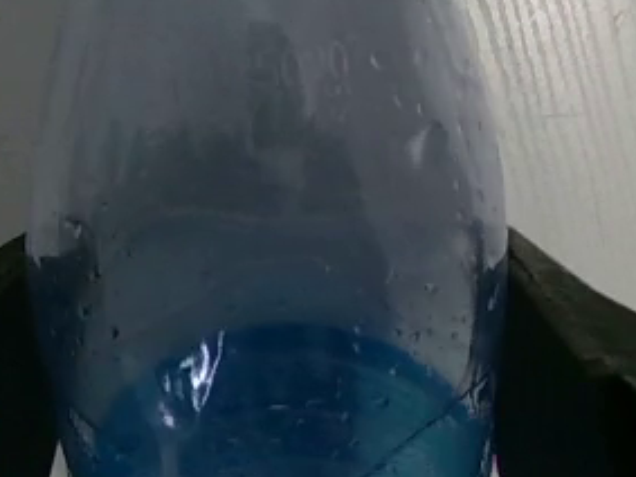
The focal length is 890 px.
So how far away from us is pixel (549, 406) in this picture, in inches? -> 4.1 in
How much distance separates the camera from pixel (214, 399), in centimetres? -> 11.9 cm
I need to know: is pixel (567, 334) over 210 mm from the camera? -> No
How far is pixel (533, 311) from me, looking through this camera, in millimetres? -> 108 mm
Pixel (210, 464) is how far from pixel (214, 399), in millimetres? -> 8 mm
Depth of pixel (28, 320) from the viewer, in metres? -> 0.118 m
